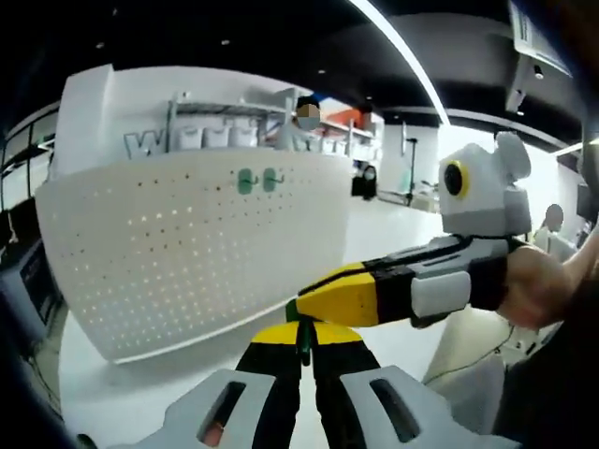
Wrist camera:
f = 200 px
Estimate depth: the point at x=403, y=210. That's 1.581 meters.
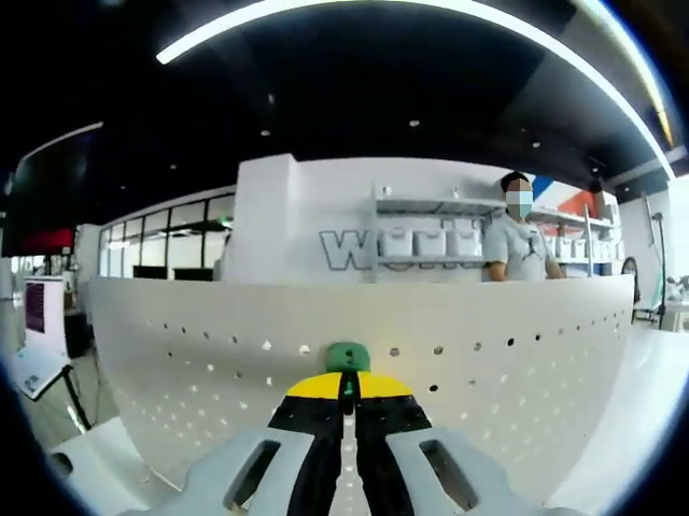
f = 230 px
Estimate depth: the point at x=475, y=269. That's 2.457 meters.
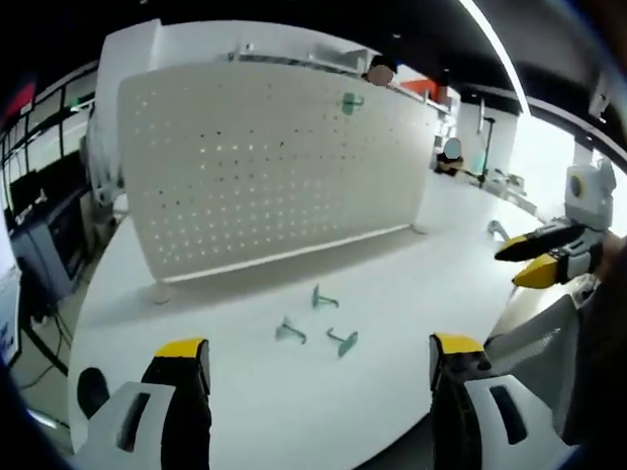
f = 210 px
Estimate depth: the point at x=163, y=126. That's 0.228 meters.
